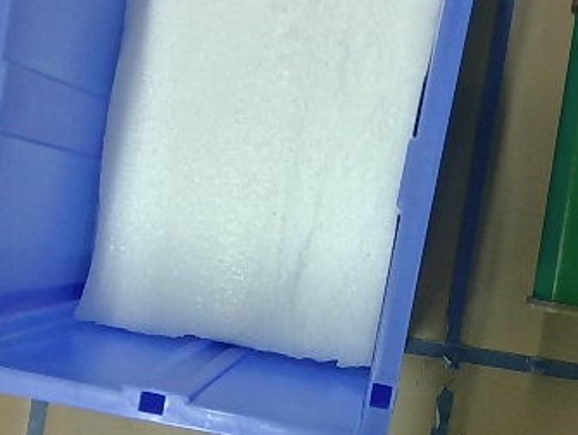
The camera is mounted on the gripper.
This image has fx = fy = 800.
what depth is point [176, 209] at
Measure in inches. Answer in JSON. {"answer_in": 17.9}
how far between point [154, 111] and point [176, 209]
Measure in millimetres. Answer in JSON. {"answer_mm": 56}
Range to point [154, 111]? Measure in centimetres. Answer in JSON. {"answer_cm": 45.8}
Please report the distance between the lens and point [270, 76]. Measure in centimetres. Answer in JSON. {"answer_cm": 45.0}
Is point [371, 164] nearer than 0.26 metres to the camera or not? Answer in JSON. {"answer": false}
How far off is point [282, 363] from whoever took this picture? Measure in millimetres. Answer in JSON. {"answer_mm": 435}
